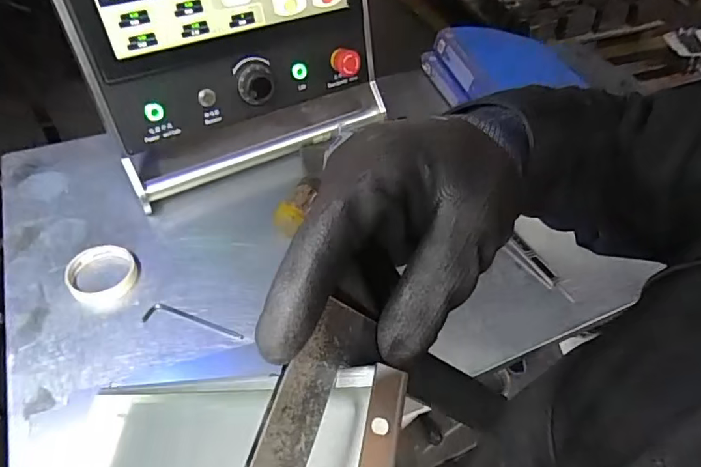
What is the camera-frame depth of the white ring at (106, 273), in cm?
67.4
